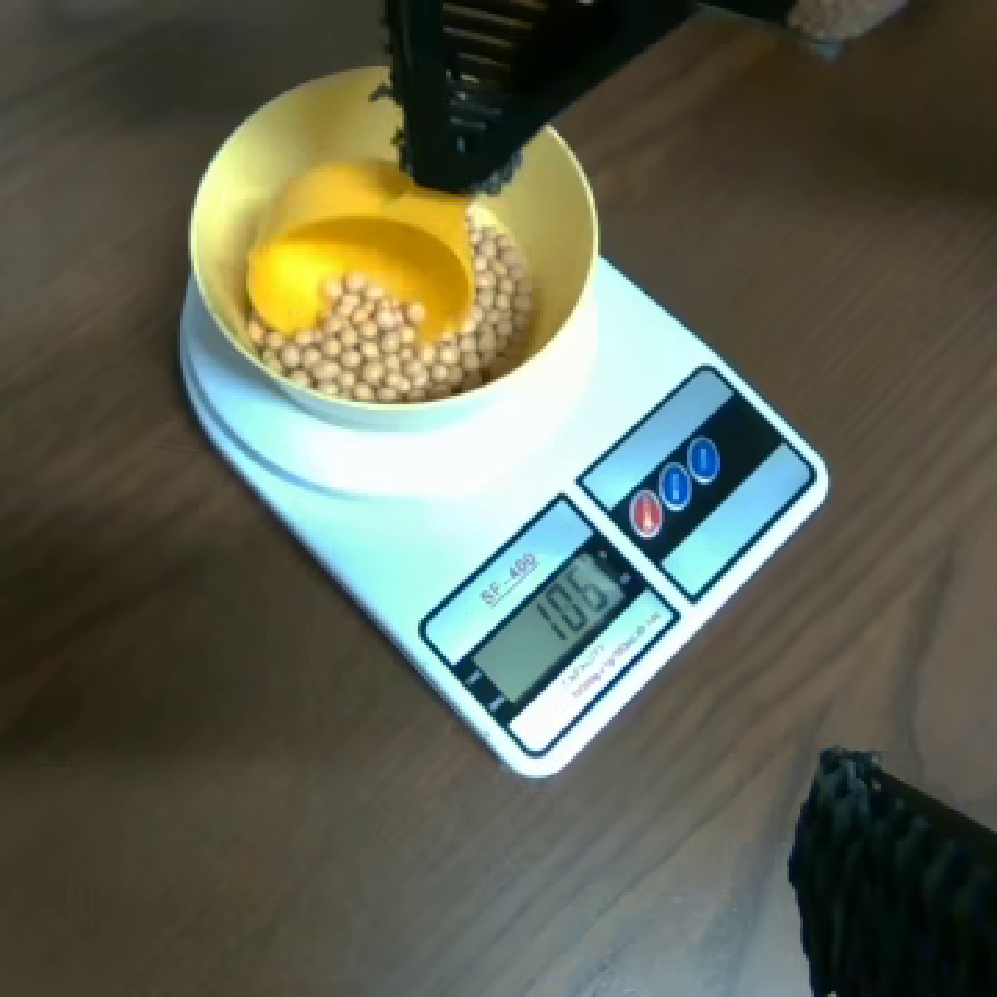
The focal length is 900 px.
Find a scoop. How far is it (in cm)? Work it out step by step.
Position in the image: (355, 220)
Edges: (257, 244), (470, 253)
Size in the image = √((470 - 257)² + (253 - 244)²) = 213 px
Actual size ≈ 5.9 cm
Distance from the camera = focal length · actual size / size in the image = 900 · 5.9 / 213 = 24.9 cm
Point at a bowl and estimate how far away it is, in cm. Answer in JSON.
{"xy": [317, 126], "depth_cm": 28.9}
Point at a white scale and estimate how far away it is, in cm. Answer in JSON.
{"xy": [538, 535], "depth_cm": 29.2}
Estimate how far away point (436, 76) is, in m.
0.188
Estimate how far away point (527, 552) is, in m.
0.290
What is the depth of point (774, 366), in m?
0.338
